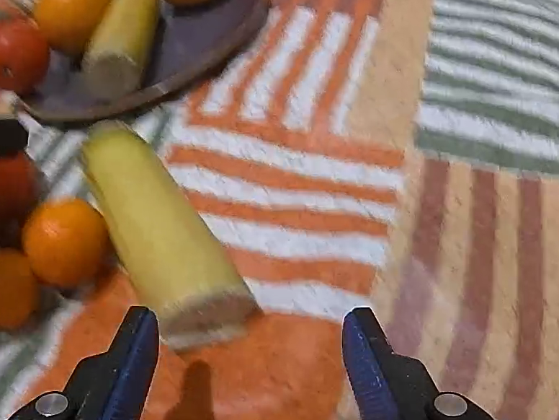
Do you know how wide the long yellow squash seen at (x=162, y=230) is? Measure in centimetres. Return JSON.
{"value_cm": 3.5}
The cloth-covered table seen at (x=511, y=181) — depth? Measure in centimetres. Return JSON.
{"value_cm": 18.2}
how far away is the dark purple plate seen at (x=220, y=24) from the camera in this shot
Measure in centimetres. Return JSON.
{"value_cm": 28.0}
